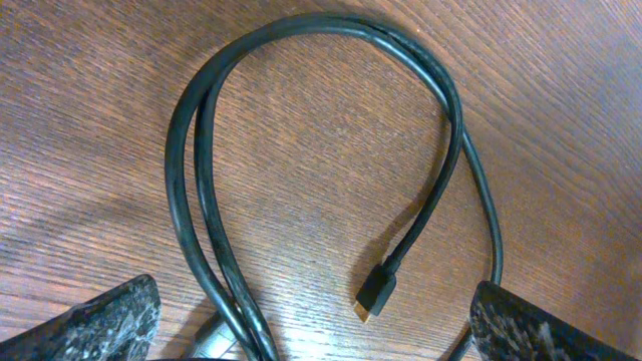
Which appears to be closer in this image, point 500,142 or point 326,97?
point 326,97

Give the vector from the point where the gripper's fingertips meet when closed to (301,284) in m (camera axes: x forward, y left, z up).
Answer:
(0.064, 0.009, -0.016)

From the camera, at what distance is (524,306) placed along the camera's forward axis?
76 mm

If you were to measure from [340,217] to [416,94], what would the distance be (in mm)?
72

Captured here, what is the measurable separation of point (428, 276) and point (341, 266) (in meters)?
0.057

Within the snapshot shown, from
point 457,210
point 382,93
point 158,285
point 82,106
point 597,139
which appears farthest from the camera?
point 597,139

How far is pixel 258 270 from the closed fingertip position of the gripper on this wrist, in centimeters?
6.2

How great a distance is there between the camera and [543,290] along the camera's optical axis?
8.98 inches

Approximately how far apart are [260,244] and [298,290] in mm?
32

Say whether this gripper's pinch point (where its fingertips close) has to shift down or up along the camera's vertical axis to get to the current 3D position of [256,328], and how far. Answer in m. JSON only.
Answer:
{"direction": "down", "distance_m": 0.025}

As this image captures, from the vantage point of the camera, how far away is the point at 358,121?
15.4cm

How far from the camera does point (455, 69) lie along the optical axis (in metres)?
0.168

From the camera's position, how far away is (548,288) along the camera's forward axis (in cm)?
22.9

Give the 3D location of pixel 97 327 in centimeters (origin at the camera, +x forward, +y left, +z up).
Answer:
(6.8, 4.7, -3.1)

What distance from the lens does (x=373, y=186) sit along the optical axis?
0.163 meters

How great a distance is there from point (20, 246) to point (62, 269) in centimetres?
1.5

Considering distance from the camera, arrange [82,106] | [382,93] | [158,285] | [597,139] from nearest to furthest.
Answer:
[82,106]
[158,285]
[382,93]
[597,139]

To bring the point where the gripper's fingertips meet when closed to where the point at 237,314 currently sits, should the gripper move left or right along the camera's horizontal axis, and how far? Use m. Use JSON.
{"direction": "left", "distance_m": 0.032}

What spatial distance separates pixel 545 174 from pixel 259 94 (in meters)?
0.186

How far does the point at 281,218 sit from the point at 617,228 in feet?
0.864

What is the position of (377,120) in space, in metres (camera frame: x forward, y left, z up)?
(0.157, -0.027, 0.029)

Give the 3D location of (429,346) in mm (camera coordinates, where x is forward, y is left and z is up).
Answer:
(198, -66, -101)

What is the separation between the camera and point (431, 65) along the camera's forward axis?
6.09 inches

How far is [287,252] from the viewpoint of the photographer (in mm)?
153

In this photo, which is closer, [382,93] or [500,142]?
[382,93]

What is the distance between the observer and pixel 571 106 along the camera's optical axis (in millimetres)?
203
